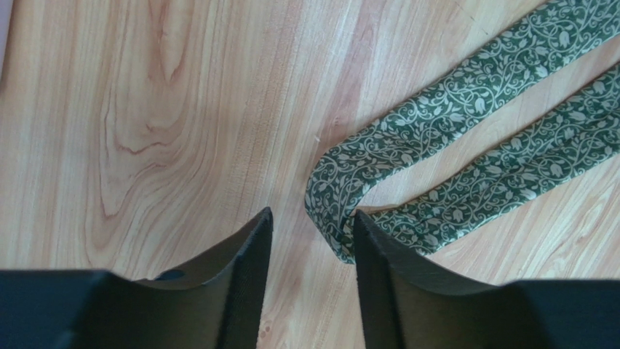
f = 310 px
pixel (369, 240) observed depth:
0.11 m
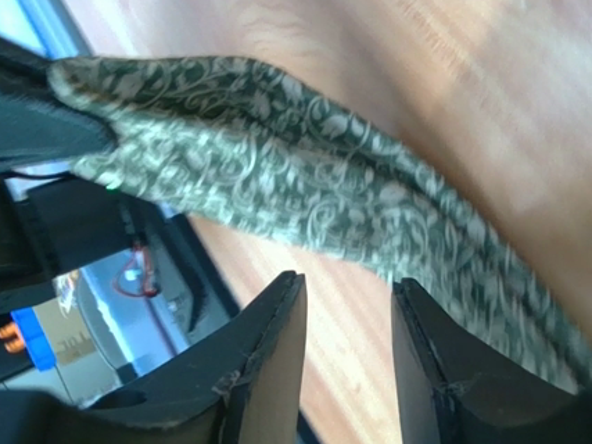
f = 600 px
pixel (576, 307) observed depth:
0.13 m
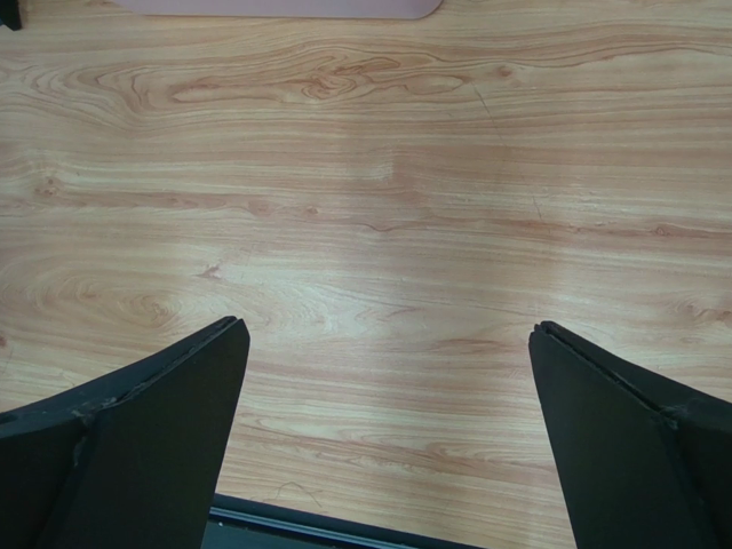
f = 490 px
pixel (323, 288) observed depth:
0.41 m
